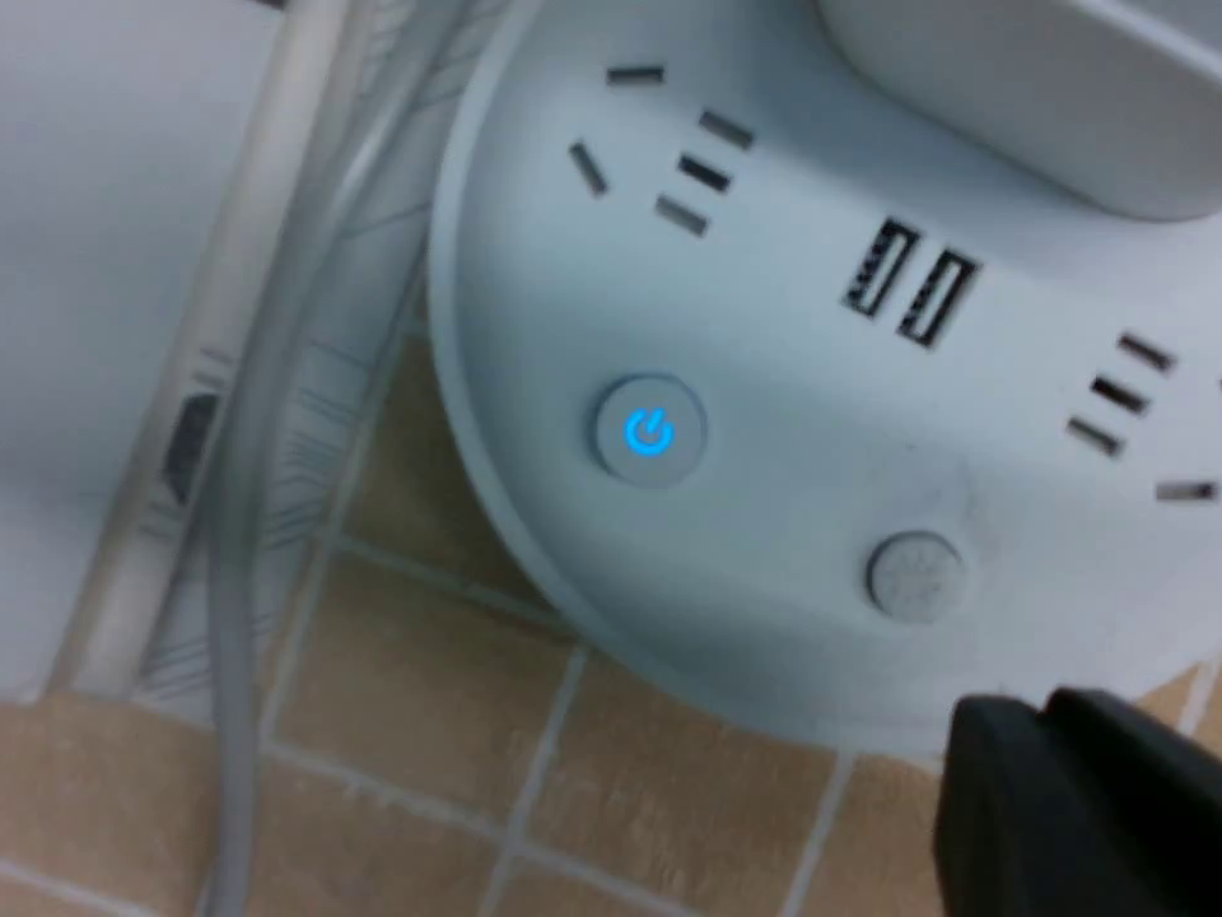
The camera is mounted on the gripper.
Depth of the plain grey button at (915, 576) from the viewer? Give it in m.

Around 0.158 m.

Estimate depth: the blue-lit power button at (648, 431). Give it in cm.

Maybe 15.8 cm.

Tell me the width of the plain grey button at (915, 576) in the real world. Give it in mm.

Around 14 mm, I'd say.

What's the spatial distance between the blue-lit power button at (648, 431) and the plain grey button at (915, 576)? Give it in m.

About 0.042 m.

